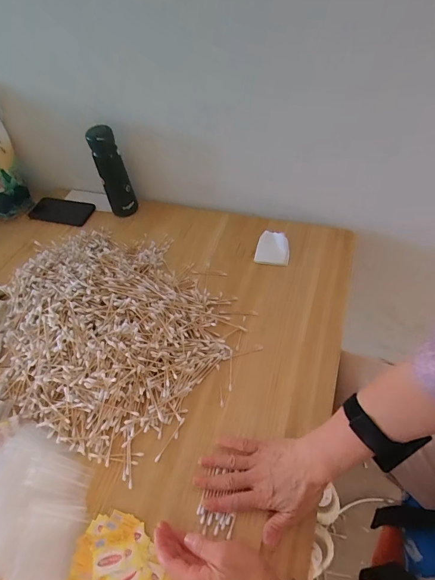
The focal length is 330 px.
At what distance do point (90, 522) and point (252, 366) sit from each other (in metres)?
0.30

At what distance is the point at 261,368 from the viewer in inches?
20.42

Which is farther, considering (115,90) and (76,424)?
(115,90)

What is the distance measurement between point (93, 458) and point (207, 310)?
11.13 inches

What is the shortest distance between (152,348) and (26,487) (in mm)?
241

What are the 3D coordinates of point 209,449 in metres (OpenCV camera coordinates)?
(-0.011, 0.224, 0.455)

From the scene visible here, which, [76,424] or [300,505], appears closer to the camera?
[300,505]

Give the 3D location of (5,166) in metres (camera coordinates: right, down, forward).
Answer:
(-0.466, -0.270, 0.724)

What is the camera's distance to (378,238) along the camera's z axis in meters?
0.63

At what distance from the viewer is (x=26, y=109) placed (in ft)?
2.22

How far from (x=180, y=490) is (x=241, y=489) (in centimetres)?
8.3

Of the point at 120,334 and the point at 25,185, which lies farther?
the point at 25,185

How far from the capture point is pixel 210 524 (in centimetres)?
39.7

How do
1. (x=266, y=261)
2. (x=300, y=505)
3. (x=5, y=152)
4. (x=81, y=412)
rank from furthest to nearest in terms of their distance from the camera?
(x=5, y=152) > (x=266, y=261) > (x=81, y=412) > (x=300, y=505)

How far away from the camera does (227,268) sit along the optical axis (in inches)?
24.56

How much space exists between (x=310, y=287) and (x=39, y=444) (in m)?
0.47

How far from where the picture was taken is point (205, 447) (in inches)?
17.98

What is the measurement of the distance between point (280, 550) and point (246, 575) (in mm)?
92

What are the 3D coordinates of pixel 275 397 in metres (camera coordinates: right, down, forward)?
(0.087, 0.162, 0.494)

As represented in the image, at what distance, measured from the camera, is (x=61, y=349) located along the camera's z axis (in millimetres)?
492

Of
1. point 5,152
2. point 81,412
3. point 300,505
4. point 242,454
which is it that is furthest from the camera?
point 5,152

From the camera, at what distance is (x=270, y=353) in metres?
0.53

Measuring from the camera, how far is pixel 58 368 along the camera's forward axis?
491 mm
